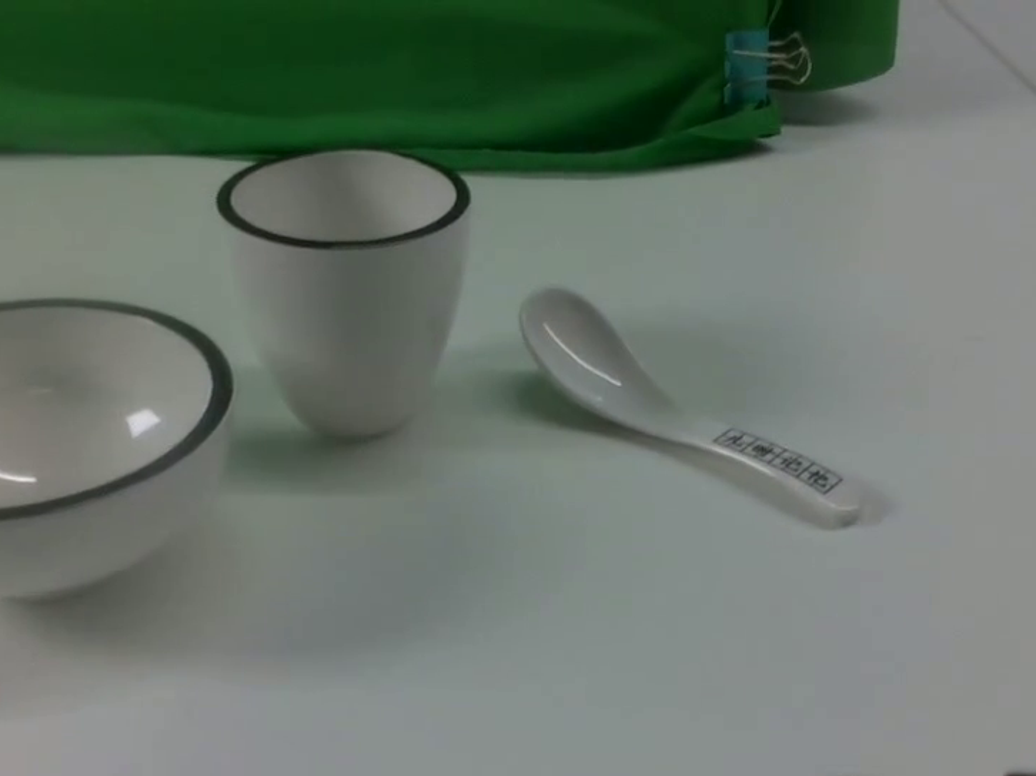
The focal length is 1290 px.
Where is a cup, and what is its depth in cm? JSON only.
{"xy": [344, 218], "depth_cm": 42.7}
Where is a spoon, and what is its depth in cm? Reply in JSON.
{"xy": [592, 368], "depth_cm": 43.1}
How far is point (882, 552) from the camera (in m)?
0.382
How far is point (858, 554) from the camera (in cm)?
38.1
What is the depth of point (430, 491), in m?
0.406
